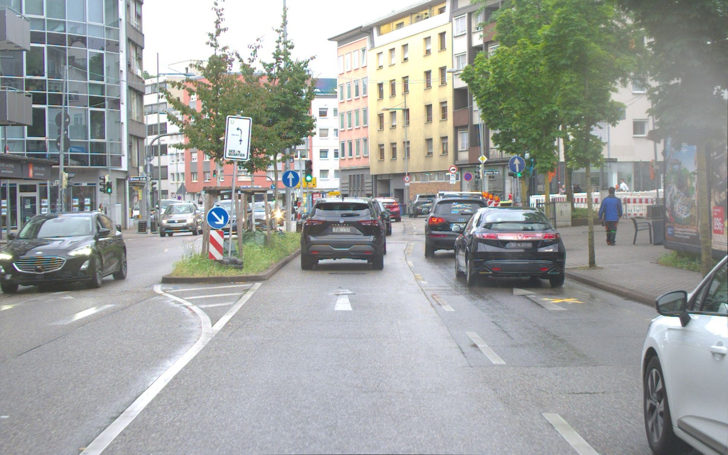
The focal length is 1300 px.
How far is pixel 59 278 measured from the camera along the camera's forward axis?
24052 mm

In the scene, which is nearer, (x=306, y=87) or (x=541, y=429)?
(x=541, y=429)

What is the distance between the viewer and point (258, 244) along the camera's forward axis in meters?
30.4

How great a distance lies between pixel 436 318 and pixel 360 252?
11094 mm

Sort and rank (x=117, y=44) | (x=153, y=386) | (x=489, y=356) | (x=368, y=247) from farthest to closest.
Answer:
(x=117, y=44)
(x=368, y=247)
(x=489, y=356)
(x=153, y=386)

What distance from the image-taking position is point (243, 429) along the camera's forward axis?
8676mm

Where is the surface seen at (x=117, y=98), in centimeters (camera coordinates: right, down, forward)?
(-1281, -649, 6820)

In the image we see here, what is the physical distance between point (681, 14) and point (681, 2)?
34 cm

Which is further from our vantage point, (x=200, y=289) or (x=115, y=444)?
(x=200, y=289)

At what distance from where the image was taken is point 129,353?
13.0 metres

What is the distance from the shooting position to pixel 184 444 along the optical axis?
322 inches

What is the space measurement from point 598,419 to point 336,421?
1863mm

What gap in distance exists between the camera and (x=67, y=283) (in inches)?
946

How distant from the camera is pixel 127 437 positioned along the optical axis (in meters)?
8.35

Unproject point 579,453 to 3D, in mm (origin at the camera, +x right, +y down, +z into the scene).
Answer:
(1332, 1402, 7944)

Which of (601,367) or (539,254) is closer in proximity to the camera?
(601,367)

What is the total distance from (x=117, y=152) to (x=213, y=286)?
155 ft

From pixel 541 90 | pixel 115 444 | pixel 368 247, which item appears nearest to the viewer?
pixel 115 444

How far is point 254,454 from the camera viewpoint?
25.6 feet

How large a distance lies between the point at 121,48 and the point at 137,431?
6209cm

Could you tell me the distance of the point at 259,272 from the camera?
24445 millimetres

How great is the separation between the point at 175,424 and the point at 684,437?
3.43 metres

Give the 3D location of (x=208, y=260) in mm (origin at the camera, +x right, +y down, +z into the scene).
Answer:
(-2912, 708, 24700)
